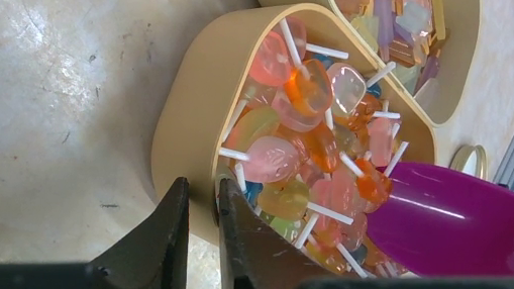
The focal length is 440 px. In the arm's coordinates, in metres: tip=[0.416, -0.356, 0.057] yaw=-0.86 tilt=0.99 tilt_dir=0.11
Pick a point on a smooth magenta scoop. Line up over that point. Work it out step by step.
Smooth magenta scoop: pixel (477, 225)
Spot straight below the gripper: (145, 173)
Offset right in the image ≈ 0.141 m
Offset up in the image ≈ -0.033 m
Image right, in the arm's axes = (cos(yaw), sin(yaw)) = (cos(-0.86), sin(-0.86)) = (0.652, -0.758)
Image up, in the arm's axes = (-sin(yaw), cos(yaw)) = (0.758, 0.652)
Move = offset right · image right + offset up · image up = 0.141 · (0.652, -0.758) + (-0.033) · (0.758, 0.652) = (0.067, -0.128) m
New position = tip + move = (0.416, -0.356) + (0.067, -0.128) = (0.483, -0.484) m
Distance to move = √(0.067² + (-0.128)²) = 0.144 m
Lined up to begin with (within 0.02 m)? 0.144 ≥ 0.02, so no
